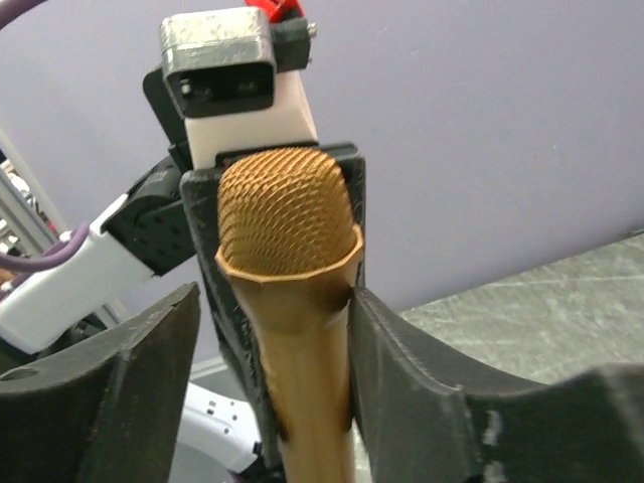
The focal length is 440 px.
Question: How far does the microphone at pixel [290, 242] sit from the surface at [81, 100] in cm? Answer in JSON.
Answer: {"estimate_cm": 59}

Question: Is the microphone at pixel [290, 242] farther from the camera than the surface at [571, 287], or is it the other way around? Answer in JSON.
Answer: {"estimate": "surface at [571, 287]"}

Question: What depth would a depth sensor at the camera report for the surface at [81, 100] in cm? Answer in JSON.
Answer: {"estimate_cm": 58}

Question: does the surface at [363, 178] sit further than 10 centimetres away from the lens
Answer in JSON.
Answer: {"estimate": true}

Question: Identify the one closer to the camera: the surface at [275, 249] or the surface at [53, 377]. Answer in JSON.
Answer: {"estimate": "surface at [53, 377]"}

Question: How far from the camera would you say the surface at [136, 168] is in cm? Answer in JSON.
Answer: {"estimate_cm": 64}

Question: Is the separation between the surface at [30, 125] and the camera under 30 centimetres? Answer in JSON.
Answer: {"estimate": false}

Question: Now find how far the surface at [136, 168] is from the surface at [363, 178]. (in cm) Answer in JSON.
Answer: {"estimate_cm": 55}

